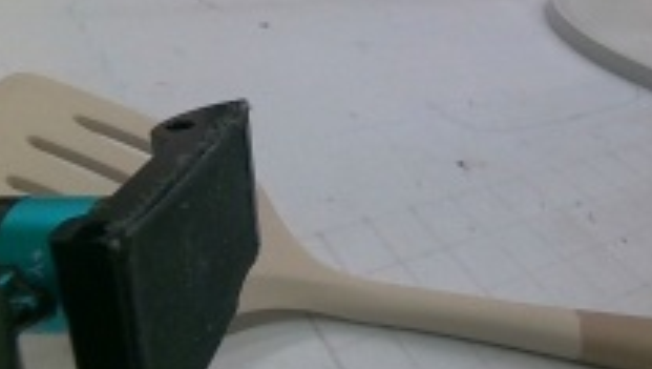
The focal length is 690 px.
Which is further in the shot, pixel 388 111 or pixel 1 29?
pixel 1 29

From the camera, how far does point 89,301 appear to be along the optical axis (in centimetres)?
7.2

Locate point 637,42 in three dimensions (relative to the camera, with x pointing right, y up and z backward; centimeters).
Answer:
(20.3, 9.2, -41.5)

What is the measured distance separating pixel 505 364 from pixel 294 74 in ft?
0.630

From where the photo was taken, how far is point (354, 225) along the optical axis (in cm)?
25.8

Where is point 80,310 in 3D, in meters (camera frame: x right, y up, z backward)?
(-0.023, -0.012, -0.073)

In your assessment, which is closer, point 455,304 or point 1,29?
point 455,304

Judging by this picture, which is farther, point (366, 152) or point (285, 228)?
point (366, 152)

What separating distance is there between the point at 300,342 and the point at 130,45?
0.202 metres

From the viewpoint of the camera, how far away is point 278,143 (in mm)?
297

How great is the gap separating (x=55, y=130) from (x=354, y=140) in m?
0.126

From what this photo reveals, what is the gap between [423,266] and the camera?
243 millimetres

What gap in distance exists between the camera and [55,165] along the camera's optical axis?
0.209 metres

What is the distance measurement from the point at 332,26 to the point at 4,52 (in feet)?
0.547

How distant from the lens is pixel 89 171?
0.701 feet

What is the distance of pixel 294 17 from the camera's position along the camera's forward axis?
0.407 meters

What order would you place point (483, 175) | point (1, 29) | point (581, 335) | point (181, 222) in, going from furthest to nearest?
point (1, 29) > point (483, 175) > point (581, 335) > point (181, 222)

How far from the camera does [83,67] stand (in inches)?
12.98

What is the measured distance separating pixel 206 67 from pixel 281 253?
14.1 cm

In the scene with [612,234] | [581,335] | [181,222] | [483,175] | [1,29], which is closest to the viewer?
[181,222]

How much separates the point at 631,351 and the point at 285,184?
0.458 ft

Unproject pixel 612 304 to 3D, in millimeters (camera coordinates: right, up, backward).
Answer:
(101, -43, -235)

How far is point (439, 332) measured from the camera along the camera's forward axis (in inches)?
8.59
